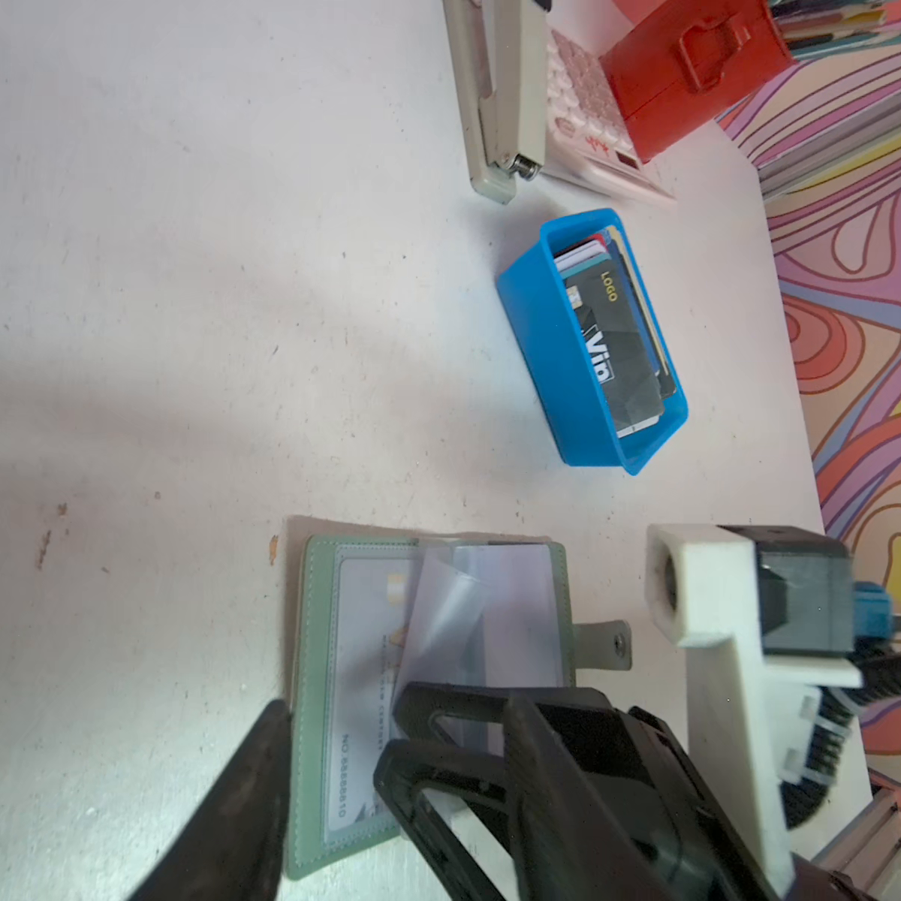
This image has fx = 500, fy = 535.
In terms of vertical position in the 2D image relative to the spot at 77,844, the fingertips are further up.
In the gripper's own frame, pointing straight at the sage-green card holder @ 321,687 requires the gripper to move down.
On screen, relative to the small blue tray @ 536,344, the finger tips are lower.
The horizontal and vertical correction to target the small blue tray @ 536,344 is 7.9 cm to the right and 0.9 cm up.
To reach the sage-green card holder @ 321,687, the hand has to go left.
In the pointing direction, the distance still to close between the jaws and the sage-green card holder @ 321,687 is 6.0 cm.
